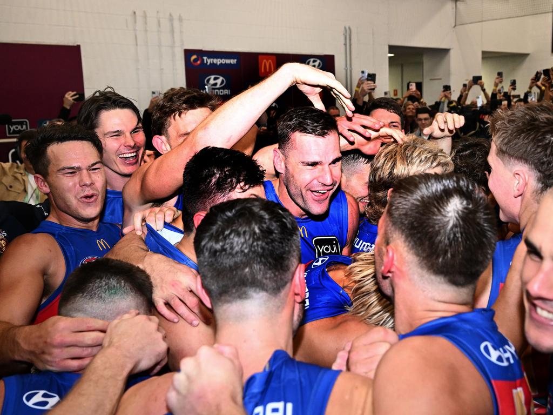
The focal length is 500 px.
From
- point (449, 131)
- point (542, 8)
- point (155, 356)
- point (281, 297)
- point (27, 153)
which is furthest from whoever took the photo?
point (542, 8)

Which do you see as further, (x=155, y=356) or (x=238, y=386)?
(x=155, y=356)

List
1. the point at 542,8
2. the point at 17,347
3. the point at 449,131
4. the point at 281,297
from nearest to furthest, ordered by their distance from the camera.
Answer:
the point at 281,297
the point at 17,347
the point at 449,131
the point at 542,8

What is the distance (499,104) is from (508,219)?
10.3m

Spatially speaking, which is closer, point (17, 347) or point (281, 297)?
point (281, 297)

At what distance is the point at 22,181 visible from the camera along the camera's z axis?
6324 mm

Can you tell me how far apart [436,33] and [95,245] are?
16.2 metres

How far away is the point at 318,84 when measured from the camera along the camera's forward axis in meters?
3.01

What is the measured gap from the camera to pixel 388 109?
565cm

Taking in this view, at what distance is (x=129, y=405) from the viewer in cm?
182

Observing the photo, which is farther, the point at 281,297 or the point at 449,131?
the point at 449,131

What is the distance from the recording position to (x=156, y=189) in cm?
314

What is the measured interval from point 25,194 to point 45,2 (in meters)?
4.77

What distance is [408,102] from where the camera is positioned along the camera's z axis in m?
11.1

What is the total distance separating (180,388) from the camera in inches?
52.8

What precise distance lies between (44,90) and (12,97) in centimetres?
61

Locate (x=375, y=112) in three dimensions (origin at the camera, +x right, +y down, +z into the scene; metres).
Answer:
(1.12, -1.07, 5.66)

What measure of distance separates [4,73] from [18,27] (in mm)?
864

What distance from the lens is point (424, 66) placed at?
710 inches

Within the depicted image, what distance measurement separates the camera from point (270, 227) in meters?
1.65

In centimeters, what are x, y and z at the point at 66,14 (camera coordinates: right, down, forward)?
(-398, -365, 952)

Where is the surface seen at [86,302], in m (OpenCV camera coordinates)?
(-0.78, 0.39, 2.06)

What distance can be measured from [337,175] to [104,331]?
201 centimetres
